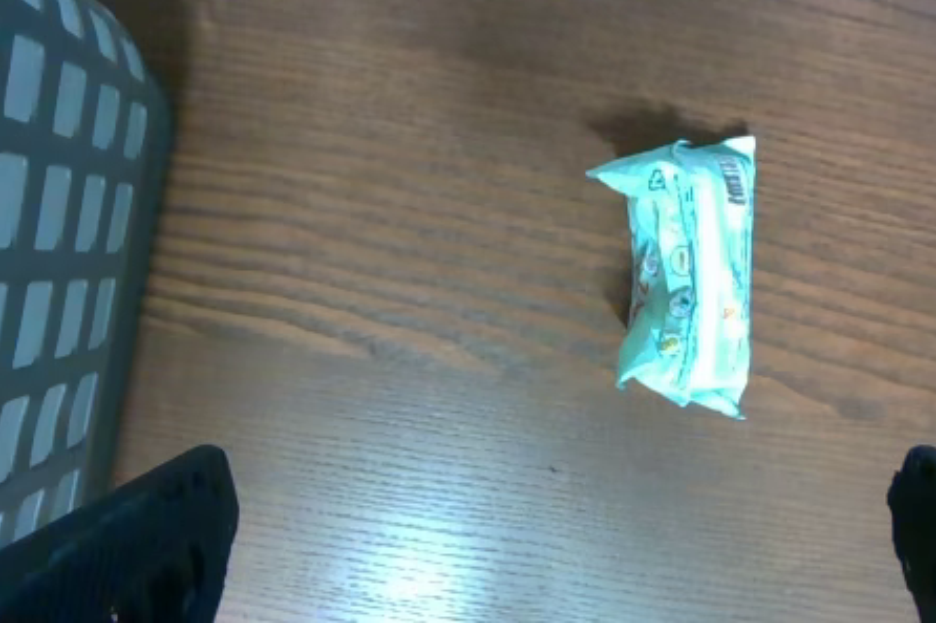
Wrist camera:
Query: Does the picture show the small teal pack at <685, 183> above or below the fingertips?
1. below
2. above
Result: 2.
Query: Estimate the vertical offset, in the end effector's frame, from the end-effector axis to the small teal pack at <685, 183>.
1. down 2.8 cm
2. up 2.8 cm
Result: 1.
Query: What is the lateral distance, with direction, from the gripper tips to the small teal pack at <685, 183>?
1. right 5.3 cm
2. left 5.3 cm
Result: 1.
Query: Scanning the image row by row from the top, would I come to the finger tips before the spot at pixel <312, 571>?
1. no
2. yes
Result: 2.
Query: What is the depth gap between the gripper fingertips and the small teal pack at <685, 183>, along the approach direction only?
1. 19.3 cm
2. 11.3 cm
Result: 1.
